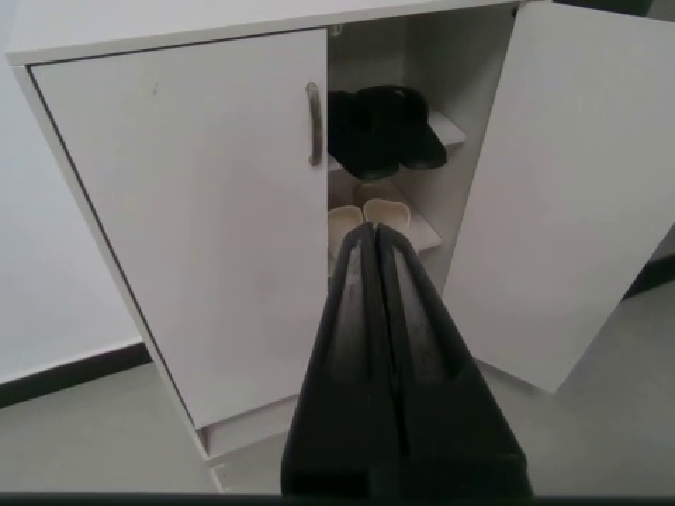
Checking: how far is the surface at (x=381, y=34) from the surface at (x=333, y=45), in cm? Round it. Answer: 8 centimeters
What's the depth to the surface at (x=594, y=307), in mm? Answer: 660 millimeters
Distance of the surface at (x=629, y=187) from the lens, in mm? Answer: 540 millimeters
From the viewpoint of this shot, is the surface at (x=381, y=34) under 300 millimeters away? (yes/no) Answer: No
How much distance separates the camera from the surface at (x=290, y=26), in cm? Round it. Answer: 39 centimeters
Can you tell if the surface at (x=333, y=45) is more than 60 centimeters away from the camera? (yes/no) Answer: Yes
